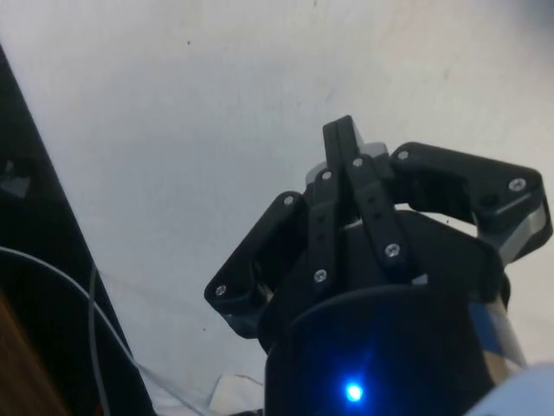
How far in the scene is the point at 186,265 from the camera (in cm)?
66.2

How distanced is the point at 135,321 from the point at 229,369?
15.9cm

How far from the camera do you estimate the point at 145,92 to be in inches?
20.14

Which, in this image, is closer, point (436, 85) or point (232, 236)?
point (436, 85)

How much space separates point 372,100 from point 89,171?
0.319 meters

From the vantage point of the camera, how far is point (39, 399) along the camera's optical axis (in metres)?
0.969

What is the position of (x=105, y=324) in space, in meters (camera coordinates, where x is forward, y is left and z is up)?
(0.800, 0.262, -0.162)

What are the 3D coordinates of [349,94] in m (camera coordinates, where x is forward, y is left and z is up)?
(0.478, -0.064, 0.111)

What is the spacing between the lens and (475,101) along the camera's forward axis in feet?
1.522

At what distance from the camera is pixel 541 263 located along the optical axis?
567 millimetres

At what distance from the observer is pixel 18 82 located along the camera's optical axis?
0.529m

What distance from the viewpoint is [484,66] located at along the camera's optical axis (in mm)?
443

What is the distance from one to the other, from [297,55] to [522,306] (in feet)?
1.277

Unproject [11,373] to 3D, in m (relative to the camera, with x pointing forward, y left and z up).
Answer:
(0.913, 0.459, -0.268)

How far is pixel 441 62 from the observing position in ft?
1.466

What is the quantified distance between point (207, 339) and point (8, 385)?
407 millimetres

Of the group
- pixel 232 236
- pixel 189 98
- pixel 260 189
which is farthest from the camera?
pixel 232 236

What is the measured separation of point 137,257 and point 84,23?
294mm

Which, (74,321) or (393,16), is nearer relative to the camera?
(393,16)

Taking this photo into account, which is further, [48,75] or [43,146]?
[43,146]

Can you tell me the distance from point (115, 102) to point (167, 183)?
4.02 inches

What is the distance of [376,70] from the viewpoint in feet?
1.509

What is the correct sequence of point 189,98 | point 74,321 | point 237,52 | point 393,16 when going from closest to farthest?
point 393,16 < point 237,52 < point 189,98 < point 74,321
